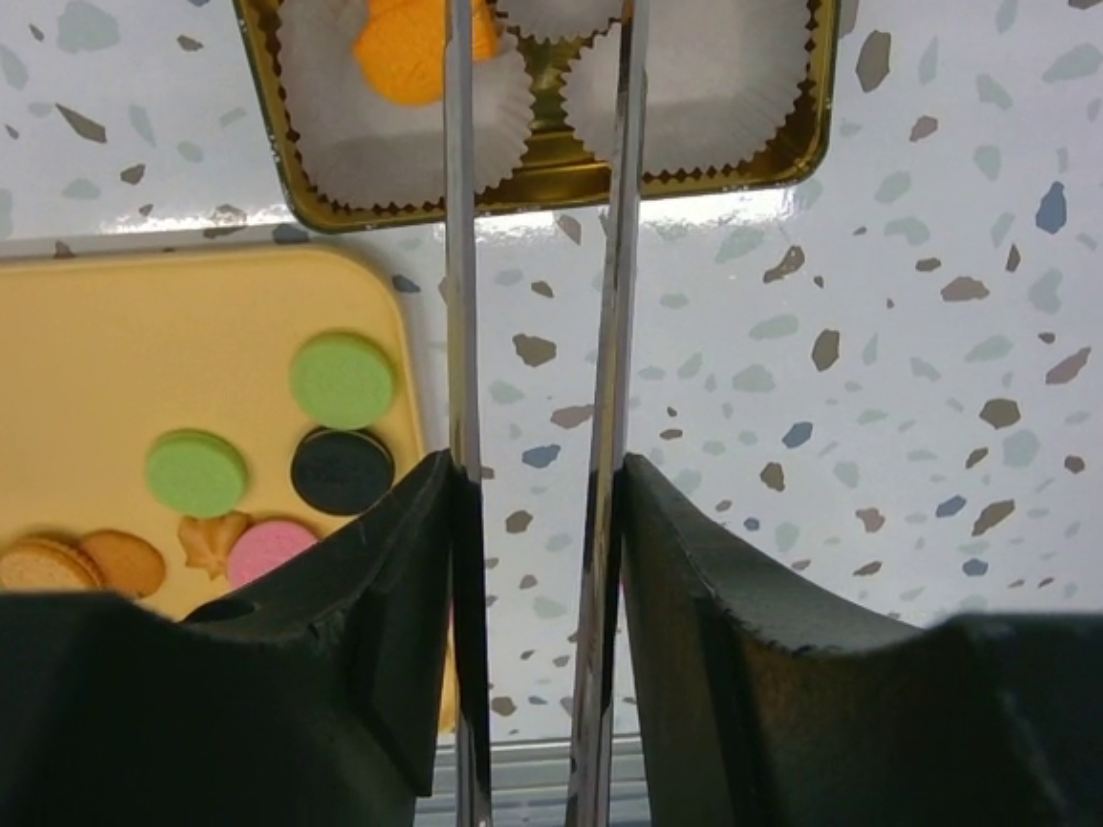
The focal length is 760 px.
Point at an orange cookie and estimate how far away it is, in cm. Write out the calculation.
Location: (129, 560)
Edge pixels: (95, 532), (155, 591)
Size in the image = √((155 − 95)² + (591 − 532)²) = 84 px
Real size ≈ 4.2 cm
Depth = focal length × real size / size in the image = 760 × 4.2 / 84 = 38.0 cm
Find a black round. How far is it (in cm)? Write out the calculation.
Location: (341, 468)
Edge pixels: (291, 471), (392, 471)
Size in the image = 392 − 291 = 101 px
Real size ≈ 4.5 cm
Depth = focal length × real size / size in the image = 760 × 4.5 / 101 = 33.9 cm
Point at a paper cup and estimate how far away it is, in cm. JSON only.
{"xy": [731, 14], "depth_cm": 23.6}
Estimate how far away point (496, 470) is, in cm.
35.6
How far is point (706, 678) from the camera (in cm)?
7.2
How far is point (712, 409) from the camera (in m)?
0.343
